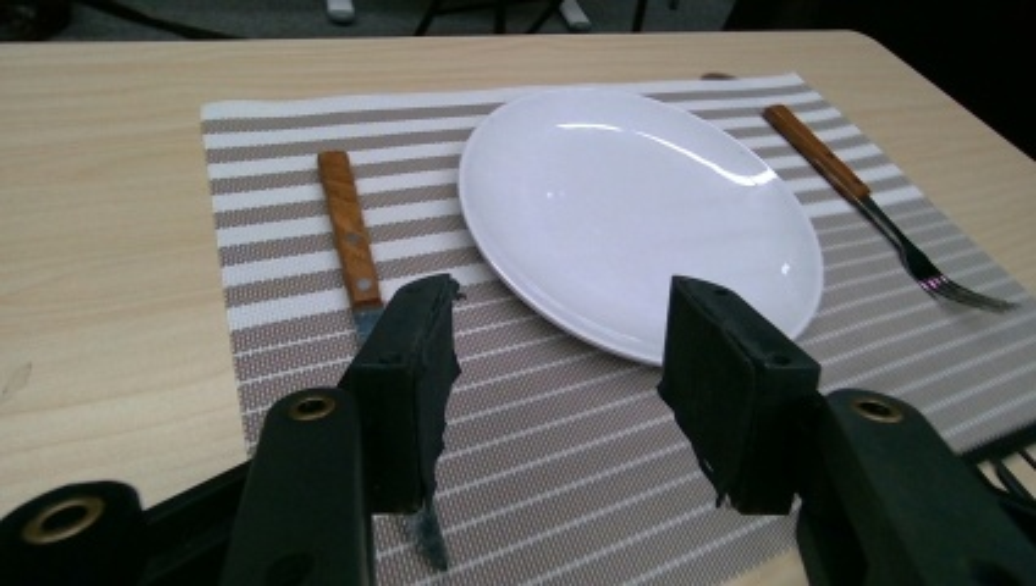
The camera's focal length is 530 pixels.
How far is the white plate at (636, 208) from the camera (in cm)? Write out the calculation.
Physical span ≈ 19.7 cm
Opposite edges: (469, 136), (809, 319)
Span in the image = √((809 − 469)² + (319 − 136)²) = 386 px
Distance from the camera = focal length × physical span ÷ span in the image = 530 × 19.7 ÷ 386 = 27.0 cm
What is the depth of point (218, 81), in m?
0.302
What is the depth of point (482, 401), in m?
0.217
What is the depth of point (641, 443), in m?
0.221
